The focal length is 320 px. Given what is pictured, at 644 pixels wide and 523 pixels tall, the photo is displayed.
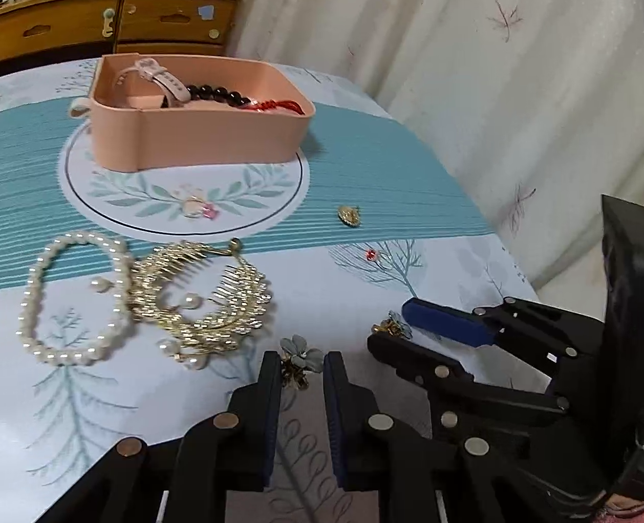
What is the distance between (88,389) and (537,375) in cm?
33.5

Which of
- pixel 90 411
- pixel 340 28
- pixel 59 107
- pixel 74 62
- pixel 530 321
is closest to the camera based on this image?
pixel 90 411

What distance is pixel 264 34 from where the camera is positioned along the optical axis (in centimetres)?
63.4

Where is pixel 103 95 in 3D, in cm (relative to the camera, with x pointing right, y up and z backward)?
(-17.9, 14.5, -19.1)

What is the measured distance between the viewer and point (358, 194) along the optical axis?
26.7 centimetres

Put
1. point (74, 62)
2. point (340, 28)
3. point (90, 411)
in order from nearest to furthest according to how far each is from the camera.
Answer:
point (90, 411)
point (74, 62)
point (340, 28)

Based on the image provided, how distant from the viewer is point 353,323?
0.594 ft

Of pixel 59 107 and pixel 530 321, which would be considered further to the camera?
pixel 59 107

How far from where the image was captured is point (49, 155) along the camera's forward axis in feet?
0.526

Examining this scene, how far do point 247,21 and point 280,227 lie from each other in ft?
2.689

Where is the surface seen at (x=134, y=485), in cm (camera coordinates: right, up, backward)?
(-4.1, -4.9, -4.7)

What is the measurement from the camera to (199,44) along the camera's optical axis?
737 mm

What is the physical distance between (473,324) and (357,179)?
0.171 metres

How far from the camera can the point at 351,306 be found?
0.617 feet

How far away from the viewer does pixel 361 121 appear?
1.275ft

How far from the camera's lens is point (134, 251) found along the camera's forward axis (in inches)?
5.89

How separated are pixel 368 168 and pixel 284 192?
11.6 centimetres

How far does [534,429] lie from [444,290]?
0.505 ft

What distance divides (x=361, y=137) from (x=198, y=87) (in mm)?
191

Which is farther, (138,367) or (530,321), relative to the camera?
(530,321)

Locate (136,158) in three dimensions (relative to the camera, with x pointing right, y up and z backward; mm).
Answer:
(-122, 71, -177)

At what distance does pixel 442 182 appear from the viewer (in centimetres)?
37.0
